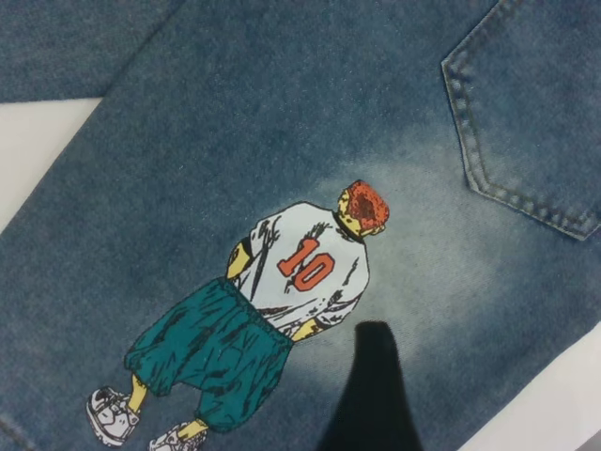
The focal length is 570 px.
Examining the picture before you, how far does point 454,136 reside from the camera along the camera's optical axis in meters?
0.223

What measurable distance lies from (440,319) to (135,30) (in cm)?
15.7

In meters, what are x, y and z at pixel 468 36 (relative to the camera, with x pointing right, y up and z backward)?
(0.060, 0.073, -0.217)

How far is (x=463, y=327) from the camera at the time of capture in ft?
0.763

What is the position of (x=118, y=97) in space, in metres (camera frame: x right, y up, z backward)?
(-0.065, 0.047, -0.201)

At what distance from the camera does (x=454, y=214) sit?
22.8 cm

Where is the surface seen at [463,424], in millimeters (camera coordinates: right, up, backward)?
(65, -81, -242)

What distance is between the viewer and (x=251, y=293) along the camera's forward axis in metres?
0.218

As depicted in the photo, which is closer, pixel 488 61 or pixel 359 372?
pixel 359 372

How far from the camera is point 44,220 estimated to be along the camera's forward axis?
0.202 metres

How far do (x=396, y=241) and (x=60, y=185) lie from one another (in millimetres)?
125

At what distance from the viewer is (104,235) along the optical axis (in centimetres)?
20.6

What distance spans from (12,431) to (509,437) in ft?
0.652

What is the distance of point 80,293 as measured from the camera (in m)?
0.207

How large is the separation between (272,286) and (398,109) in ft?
0.269

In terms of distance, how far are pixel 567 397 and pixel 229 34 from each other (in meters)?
0.210

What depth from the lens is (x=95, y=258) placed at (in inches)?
8.12

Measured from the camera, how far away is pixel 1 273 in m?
0.202

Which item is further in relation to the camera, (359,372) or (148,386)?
(148,386)

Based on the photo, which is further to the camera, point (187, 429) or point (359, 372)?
point (187, 429)
